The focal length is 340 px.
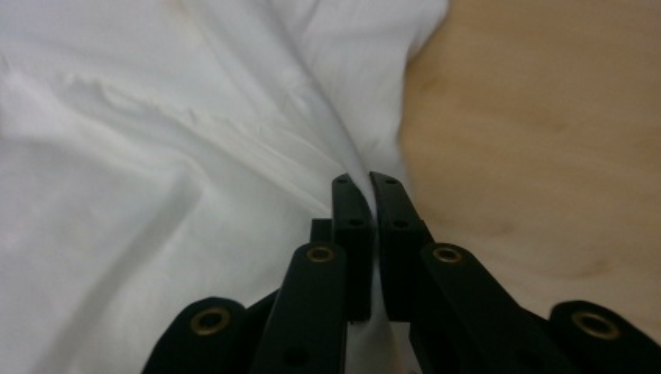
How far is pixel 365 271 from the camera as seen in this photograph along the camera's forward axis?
7.8 cm

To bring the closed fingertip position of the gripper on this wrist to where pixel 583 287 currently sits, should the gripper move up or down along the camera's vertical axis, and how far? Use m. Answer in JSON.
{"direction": "down", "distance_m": 0.028}

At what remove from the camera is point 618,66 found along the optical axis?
6.52 inches

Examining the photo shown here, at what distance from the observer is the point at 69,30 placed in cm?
16.8

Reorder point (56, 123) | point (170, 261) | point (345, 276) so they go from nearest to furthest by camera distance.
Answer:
point (345, 276), point (170, 261), point (56, 123)

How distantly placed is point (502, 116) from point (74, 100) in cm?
19.0

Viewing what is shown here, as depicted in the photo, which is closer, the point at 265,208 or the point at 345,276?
the point at 345,276

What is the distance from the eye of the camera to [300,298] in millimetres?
58

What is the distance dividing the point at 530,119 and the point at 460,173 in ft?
0.15

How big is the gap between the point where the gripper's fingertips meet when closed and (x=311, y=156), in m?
0.02

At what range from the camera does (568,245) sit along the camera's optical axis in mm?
122

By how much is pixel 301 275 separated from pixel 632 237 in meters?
0.13

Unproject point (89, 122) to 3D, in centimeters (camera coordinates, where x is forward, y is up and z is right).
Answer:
(14.0, 2.7, -10.0)

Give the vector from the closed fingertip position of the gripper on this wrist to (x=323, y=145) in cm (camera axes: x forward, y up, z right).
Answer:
(0.5, 2.1, -1.1)

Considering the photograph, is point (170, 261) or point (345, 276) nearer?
point (345, 276)

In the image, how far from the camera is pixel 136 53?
0.532 feet

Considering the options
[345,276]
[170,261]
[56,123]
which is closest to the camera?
[345,276]

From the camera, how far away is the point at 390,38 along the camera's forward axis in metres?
0.16

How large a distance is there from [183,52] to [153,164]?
0.222 ft

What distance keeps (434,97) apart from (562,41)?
8.2cm

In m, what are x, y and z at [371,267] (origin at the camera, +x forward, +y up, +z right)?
(0.080, -0.019, 0.010)

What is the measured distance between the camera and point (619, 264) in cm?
11.8

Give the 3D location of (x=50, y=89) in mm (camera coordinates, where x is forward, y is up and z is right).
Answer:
(151, 44, -126)

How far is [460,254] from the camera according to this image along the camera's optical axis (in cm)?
7.0

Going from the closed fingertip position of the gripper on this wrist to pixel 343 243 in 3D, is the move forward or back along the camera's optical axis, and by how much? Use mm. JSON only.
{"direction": "back", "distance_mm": 36}

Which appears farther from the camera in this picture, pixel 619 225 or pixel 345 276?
pixel 619 225

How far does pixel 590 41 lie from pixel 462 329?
0.637ft
